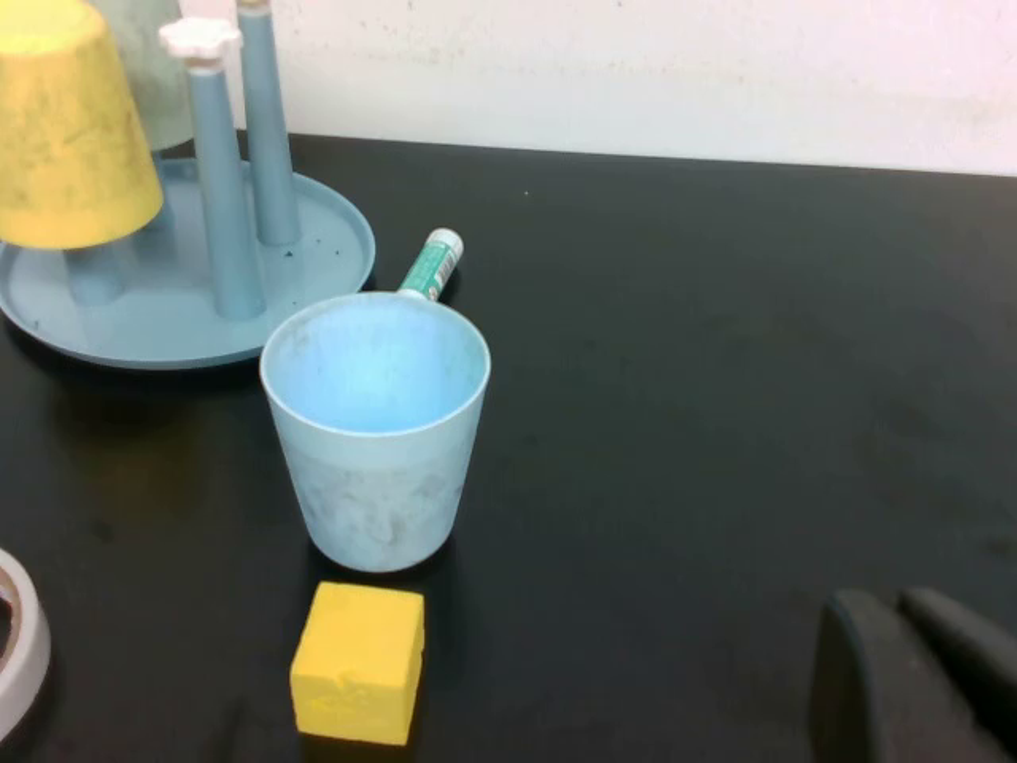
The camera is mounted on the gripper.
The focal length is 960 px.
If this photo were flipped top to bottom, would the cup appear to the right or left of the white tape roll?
right

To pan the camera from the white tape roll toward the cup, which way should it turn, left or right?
right

